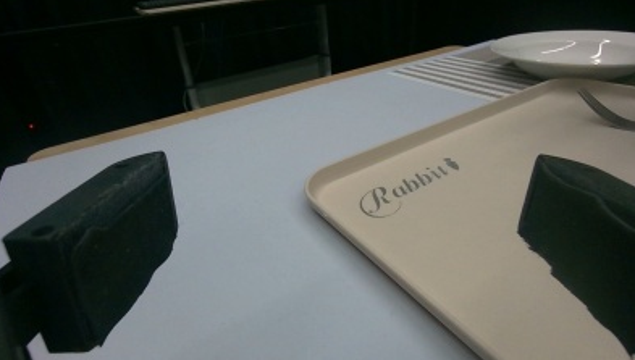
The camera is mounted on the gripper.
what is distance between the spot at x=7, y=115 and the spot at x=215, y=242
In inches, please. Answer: About 52.4 in
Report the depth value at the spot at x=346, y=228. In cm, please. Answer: About 22.4 cm
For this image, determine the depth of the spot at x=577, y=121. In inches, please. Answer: About 13.3 in
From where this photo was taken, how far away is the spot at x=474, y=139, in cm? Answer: About 32.7 cm
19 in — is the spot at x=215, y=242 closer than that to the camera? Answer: Yes
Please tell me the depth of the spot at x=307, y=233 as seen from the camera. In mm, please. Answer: About 242 mm
